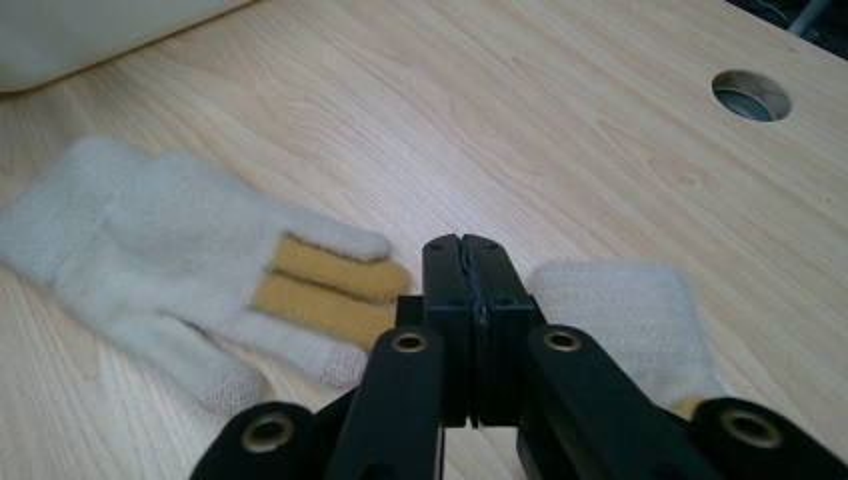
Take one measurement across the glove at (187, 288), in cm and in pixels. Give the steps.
Physical span ≈ 9.2 cm
Edges: (156, 365), (233, 181)
Span in pixels = √((233 − 156)² + (365 − 181)²) = 199 px
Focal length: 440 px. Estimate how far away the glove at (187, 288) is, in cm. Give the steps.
Distance from the camera = focal length × physical span ÷ span in pixels = 440 × 9.2 ÷ 199 = 20.3 cm
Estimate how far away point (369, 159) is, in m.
0.251
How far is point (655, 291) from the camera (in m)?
0.203
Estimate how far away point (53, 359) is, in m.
0.189
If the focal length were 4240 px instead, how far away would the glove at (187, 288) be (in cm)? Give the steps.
Distance from the camera = focal length × physical span ÷ span in pixels = 4240 × 9.2 ÷ 199 = 196.0 cm
